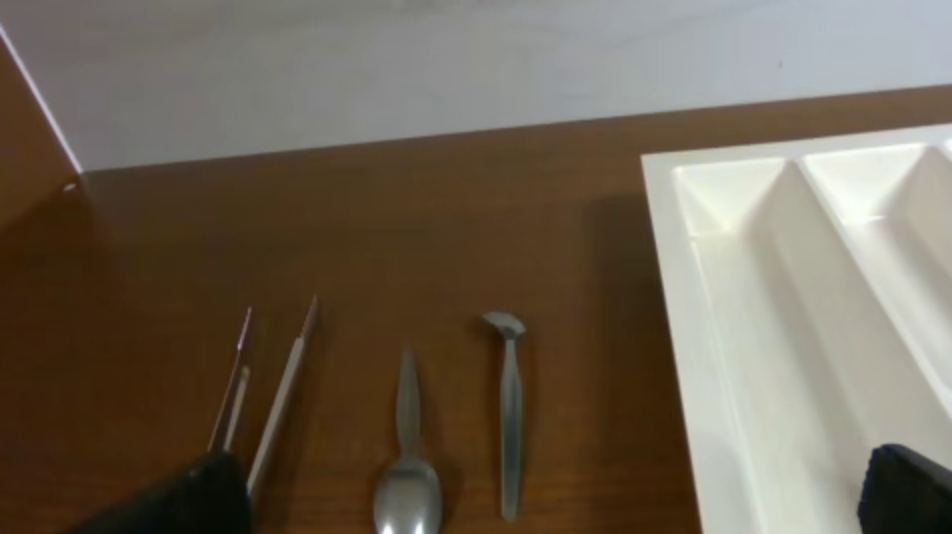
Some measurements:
If the goal is to get the tray at <929, 275> farther from the photo's vertical midline, should I tap its right or left side?
Left.
If the tray at <929, 275> slid sideways at a constant speed, which way, left or right, would get it out of the photo sooner?
Right.
